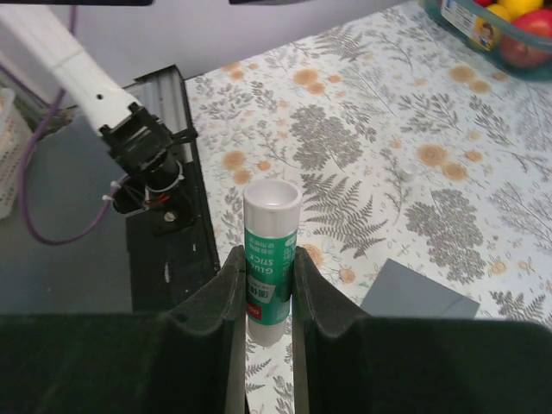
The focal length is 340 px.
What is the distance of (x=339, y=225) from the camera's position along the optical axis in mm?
460

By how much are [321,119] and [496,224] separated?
30.1 centimetres

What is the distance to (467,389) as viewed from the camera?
0.030 meters

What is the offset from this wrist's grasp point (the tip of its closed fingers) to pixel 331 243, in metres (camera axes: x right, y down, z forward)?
(0.074, 0.024, 0.299)

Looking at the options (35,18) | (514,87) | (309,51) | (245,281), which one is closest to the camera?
(245,281)

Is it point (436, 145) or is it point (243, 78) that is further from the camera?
point (243, 78)

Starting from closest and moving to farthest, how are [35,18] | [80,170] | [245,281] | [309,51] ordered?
[245,281] < [35,18] < [80,170] < [309,51]

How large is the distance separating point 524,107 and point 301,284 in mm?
563

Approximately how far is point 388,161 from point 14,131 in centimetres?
66.7

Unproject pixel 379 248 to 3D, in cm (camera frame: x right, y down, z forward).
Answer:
(13.1, 4.8, 43.1)

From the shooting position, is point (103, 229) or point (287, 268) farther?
point (103, 229)

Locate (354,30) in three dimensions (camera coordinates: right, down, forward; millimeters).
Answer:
(156, -362, 677)

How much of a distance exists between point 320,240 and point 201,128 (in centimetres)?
31.6

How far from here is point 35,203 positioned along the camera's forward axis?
1.976 ft

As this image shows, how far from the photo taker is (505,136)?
47.9cm

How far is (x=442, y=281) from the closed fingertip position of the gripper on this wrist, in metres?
0.321

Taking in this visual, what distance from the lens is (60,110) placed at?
71.2 centimetres

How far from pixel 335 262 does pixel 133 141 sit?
0.305 meters

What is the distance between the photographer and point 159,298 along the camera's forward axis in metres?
0.457

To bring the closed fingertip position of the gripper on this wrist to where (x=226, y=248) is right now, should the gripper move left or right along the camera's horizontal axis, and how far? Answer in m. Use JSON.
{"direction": "left", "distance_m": 0.069}

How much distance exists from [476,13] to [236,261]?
0.604 metres

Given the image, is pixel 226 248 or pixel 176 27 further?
pixel 176 27

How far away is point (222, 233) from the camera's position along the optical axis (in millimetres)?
491

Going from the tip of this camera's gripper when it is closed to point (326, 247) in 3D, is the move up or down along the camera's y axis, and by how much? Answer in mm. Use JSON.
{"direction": "down", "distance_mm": 30}

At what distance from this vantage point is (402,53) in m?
0.613

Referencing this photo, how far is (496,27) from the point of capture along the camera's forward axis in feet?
1.606

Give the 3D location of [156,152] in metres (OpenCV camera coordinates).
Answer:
(-0.163, -0.079, 0.459)
